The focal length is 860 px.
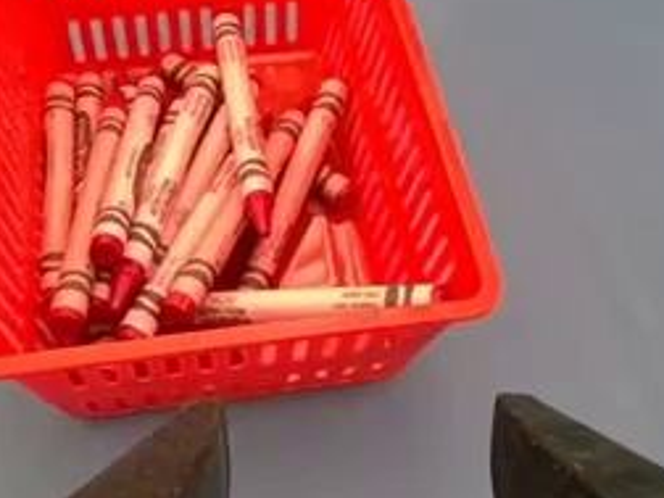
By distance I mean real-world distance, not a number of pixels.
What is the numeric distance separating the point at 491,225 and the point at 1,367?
154 mm

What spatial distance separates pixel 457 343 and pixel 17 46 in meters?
0.149

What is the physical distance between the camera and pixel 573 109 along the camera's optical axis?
0.960ft

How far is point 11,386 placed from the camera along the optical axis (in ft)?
0.723

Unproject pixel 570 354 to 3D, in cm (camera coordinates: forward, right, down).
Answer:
(23.9, 6.6, 3.0)

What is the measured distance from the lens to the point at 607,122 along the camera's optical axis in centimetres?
29.1

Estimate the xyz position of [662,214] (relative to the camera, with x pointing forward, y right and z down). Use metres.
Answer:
(0.270, 0.101, -0.010)

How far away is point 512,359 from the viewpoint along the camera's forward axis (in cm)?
23.7

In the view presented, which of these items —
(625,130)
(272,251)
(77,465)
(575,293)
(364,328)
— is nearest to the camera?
(364,328)

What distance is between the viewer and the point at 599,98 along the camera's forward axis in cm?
29.7

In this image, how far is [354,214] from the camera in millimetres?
252

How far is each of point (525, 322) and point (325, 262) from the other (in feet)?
0.194

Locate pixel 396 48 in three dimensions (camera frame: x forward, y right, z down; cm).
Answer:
(22.6, 1.6, -5.1)

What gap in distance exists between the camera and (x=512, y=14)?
31.8 cm

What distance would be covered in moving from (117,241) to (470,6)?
0.566 ft

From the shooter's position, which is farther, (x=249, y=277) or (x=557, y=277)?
(x=557, y=277)

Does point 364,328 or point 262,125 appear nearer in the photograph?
point 364,328

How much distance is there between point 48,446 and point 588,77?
213mm

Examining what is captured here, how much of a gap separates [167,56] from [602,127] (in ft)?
0.471

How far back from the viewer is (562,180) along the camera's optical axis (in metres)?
0.275

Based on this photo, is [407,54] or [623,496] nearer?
[623,496]

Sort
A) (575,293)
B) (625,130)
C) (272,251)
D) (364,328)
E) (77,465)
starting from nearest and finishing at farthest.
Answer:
(364,328)
(77,465)
(272,251)
(575,293)
(625,130)

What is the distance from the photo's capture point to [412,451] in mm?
219
